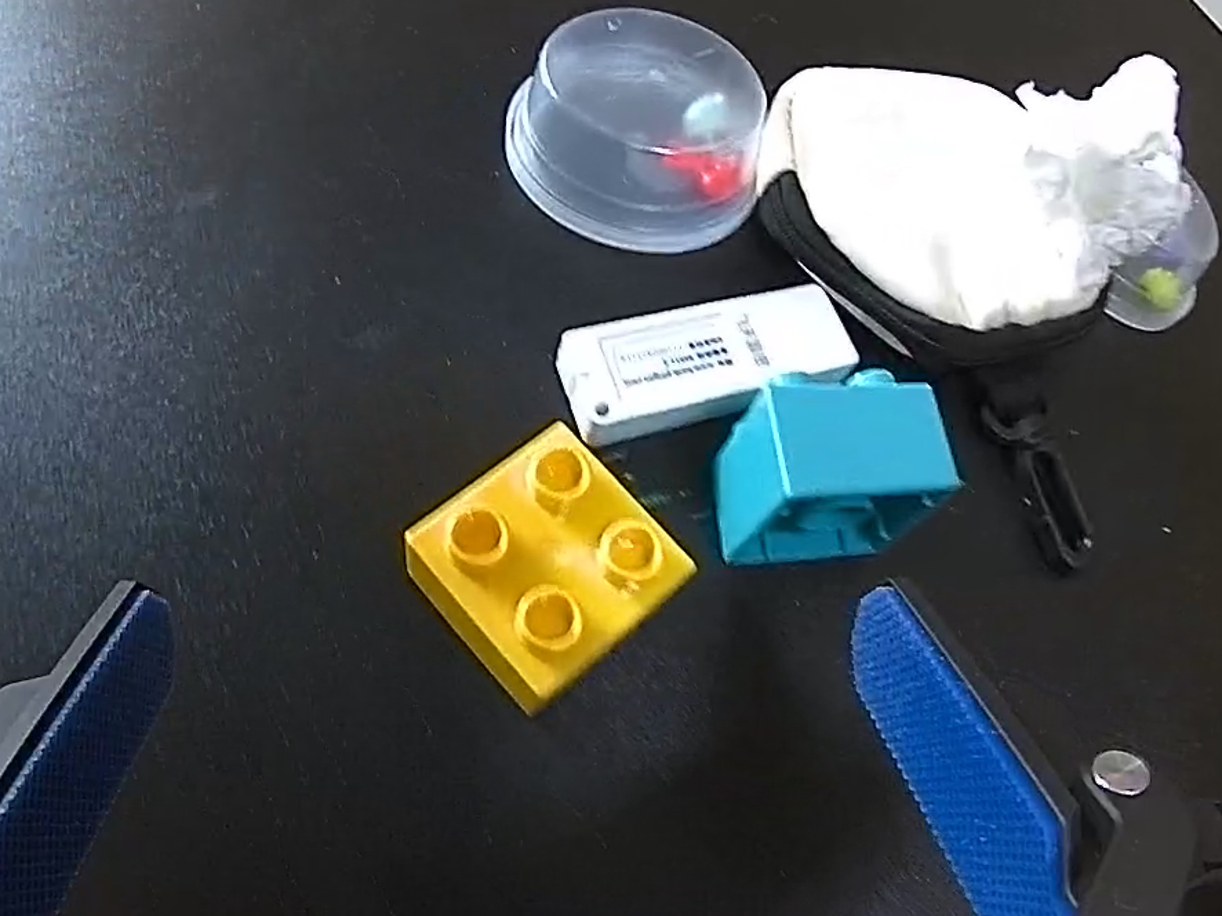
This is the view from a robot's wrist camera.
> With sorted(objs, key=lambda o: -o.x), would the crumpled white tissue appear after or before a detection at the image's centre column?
before
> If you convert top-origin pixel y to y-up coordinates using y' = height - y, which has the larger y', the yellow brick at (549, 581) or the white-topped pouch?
the white-topped pouch
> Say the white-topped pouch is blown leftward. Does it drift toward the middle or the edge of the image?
the middle
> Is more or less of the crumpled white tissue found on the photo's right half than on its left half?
more
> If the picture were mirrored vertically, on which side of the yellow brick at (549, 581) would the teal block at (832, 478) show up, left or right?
right
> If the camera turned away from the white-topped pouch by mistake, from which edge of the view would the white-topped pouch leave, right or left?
right
